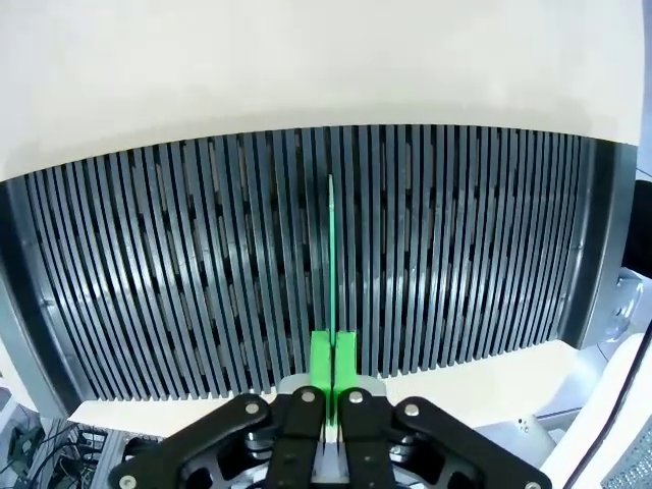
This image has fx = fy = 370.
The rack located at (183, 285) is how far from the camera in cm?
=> Estimated at 21.2 cm.
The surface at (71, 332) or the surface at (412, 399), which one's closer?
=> The surface at (412, 399).
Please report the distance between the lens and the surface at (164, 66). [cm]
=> Somewhere near 18.4 cm.
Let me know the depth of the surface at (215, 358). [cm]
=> The depth is 23.4 cm.
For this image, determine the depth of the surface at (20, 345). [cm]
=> 18.3 cm from the camera.
